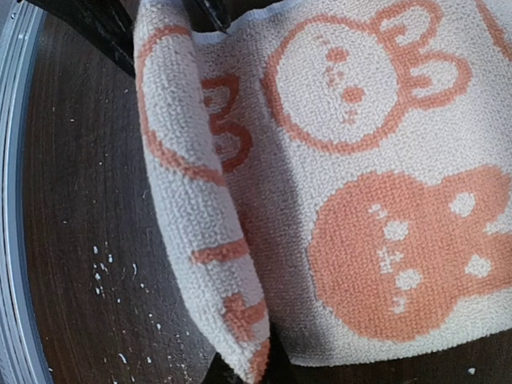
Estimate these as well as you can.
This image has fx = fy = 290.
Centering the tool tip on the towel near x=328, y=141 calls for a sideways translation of 2.3 cm to the right.
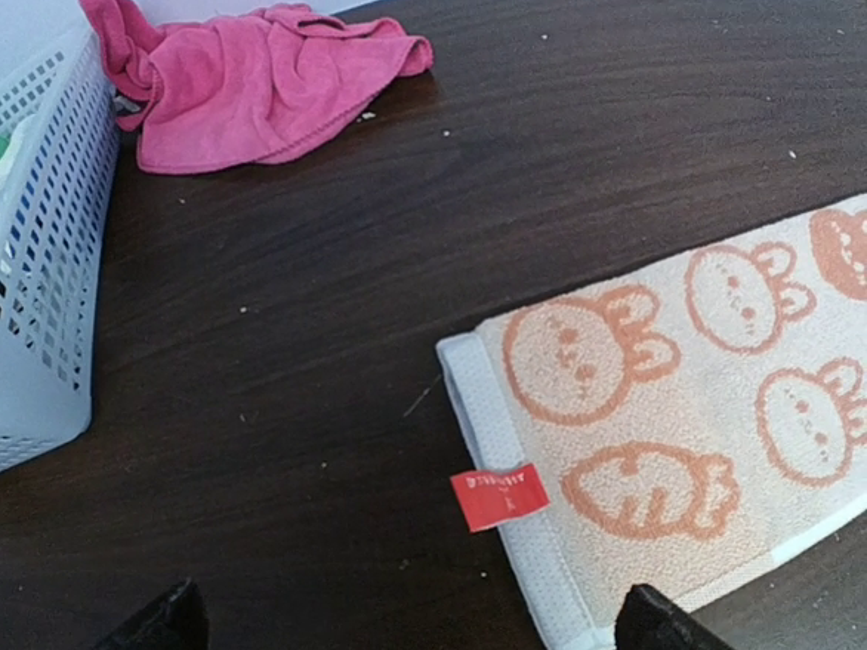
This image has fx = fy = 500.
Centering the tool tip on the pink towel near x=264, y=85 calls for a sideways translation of 9.5 cm to the left.
